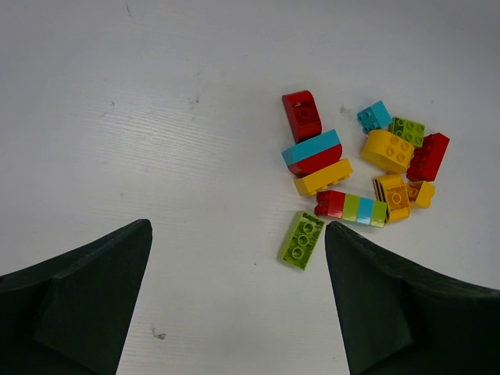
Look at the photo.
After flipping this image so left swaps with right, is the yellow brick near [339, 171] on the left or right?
Left
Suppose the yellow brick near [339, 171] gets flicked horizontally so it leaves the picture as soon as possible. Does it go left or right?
Right
